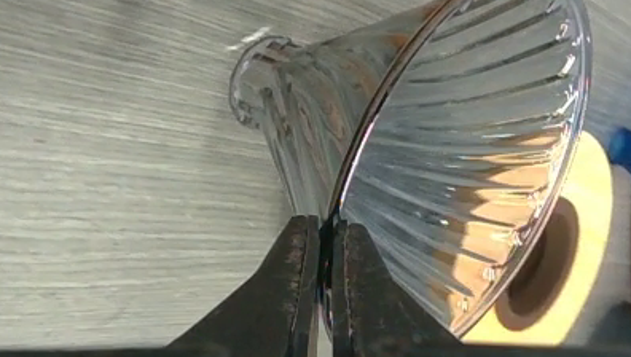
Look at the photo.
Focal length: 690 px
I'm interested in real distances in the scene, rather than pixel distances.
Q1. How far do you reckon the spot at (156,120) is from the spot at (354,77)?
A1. Just about 5.5 inches.

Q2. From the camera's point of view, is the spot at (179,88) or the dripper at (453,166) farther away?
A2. It would be the spot at (179,88).

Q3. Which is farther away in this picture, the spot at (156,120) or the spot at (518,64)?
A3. It's the spot at (156,120).

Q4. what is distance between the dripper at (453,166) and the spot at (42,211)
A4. Close to 6.0 inches.

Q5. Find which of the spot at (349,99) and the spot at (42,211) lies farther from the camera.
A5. The spot at (42,211) is the farther one.

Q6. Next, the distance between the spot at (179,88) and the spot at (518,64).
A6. About 5.7 inches apart.

